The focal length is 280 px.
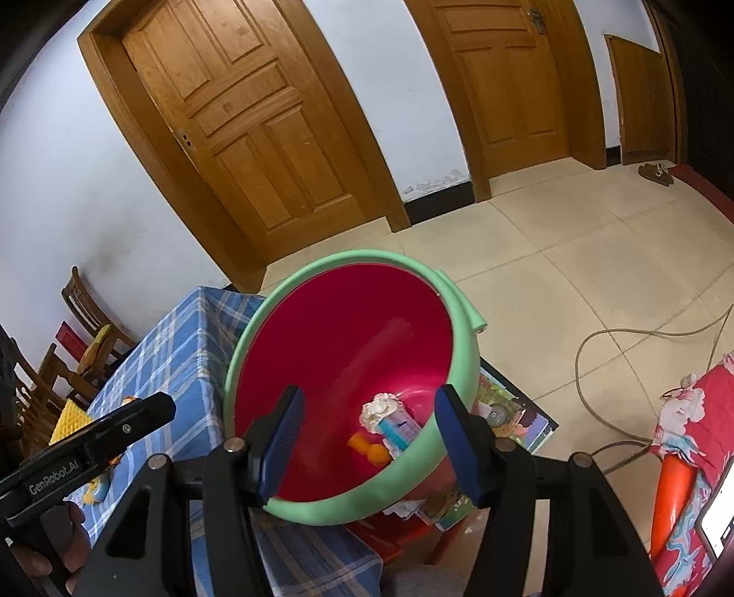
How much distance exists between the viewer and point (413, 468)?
131mm

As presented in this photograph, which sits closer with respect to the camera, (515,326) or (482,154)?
(515,326)

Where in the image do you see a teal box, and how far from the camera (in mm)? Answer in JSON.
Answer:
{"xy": [398, 430], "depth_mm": 344}

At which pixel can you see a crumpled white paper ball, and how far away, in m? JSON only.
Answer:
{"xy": [381, 409], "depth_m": 0.401}

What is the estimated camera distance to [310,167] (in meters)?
1.251

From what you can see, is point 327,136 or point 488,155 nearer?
point 327,136

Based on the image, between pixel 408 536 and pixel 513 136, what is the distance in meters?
1.736

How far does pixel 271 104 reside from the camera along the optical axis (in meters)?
0.985

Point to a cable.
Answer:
(642, 331)

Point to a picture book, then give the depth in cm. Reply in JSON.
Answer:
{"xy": [509, 413], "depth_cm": 35.7}

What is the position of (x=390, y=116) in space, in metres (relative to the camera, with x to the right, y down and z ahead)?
(0.094, -0.822, 0.928)

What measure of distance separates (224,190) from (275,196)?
0.299 m

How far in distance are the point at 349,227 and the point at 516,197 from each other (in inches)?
35.90

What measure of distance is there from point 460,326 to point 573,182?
1.557 metres

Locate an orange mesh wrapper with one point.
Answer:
[369, 449]

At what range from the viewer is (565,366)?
60.0 cm

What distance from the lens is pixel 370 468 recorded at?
1.128 ft

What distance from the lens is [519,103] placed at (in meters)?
1.021

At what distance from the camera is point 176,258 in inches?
49.28

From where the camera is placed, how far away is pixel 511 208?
111.0 cm

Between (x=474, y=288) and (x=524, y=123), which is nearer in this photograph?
(x=474, y=288)

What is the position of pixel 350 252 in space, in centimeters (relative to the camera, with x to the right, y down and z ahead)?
(-1.7, -6.7, 27.6)
